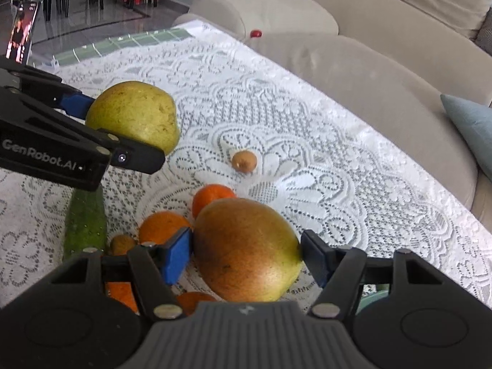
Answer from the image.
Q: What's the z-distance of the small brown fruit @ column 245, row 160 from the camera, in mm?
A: 299 mm
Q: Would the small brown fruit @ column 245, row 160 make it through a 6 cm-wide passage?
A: Yes
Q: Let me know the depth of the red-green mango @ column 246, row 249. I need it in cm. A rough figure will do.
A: 12 cm
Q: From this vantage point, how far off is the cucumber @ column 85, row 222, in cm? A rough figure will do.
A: 19 cm
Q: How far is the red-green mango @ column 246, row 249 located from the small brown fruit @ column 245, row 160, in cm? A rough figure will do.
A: 19 cm
